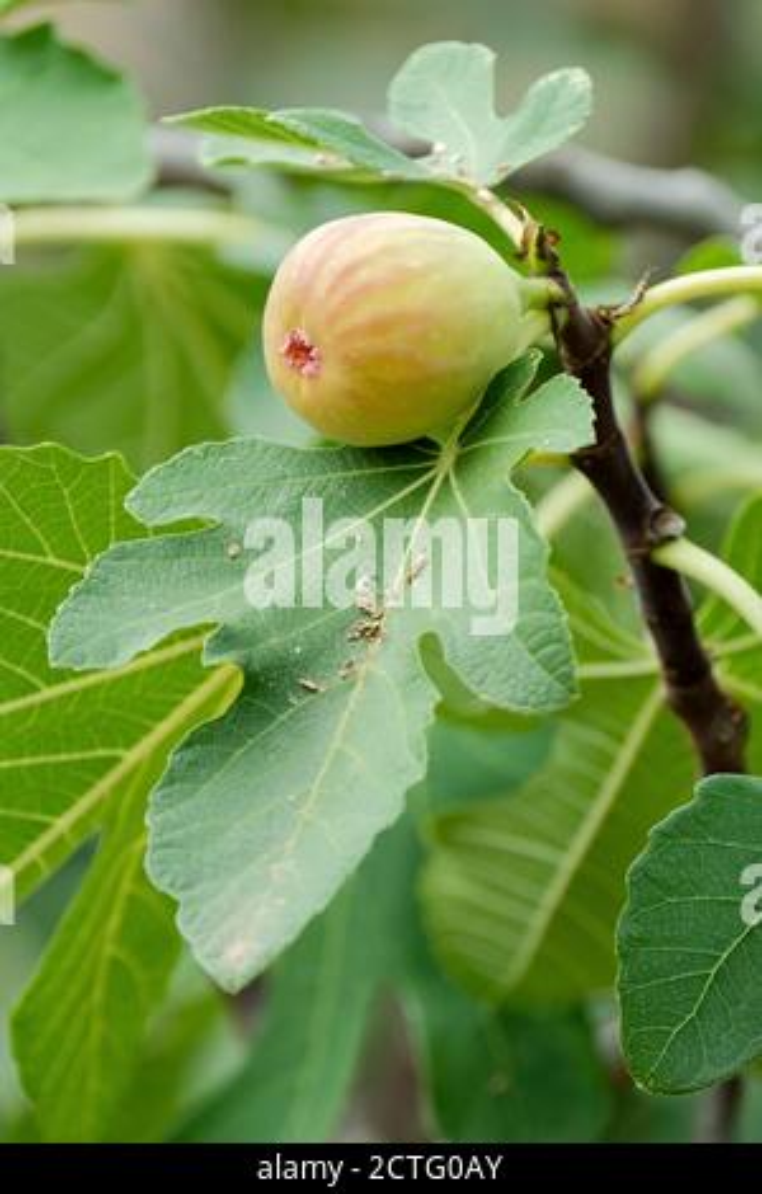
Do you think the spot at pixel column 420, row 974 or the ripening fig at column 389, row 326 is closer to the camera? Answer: The ripening fig at column 389, row 326
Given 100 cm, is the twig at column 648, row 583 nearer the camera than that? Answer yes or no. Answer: Yes
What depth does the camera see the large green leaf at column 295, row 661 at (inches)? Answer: 23.4 in
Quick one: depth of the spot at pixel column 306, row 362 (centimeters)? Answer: 58.2 cm
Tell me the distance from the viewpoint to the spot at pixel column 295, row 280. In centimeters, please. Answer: 58.5 cm
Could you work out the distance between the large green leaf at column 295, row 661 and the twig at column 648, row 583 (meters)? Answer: 0.085 m
